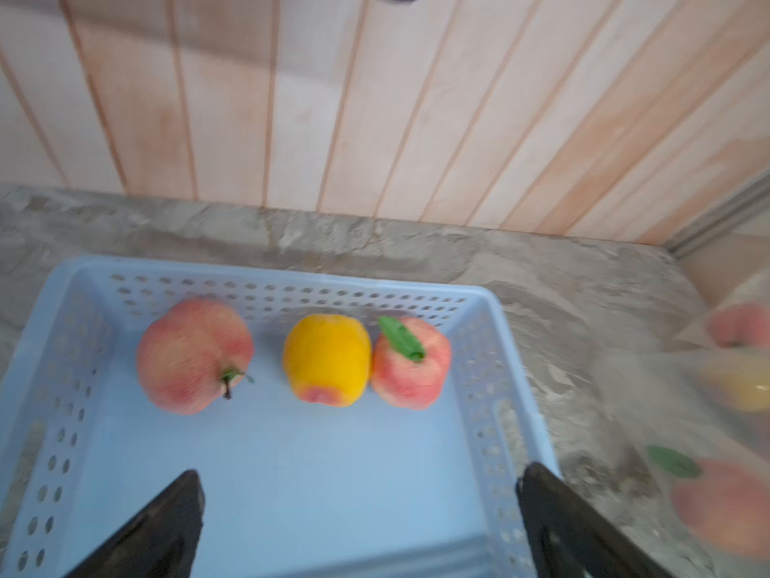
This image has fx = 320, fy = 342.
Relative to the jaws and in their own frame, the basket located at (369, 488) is 1 cm to the right, 16 cm down and 11 cm forward.
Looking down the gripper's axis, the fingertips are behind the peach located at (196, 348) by 12 cm.
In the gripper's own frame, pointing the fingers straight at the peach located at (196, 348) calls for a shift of 11 cm to the left and 4 cm down.
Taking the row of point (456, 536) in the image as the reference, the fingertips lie above it.
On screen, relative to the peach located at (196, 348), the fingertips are lower.
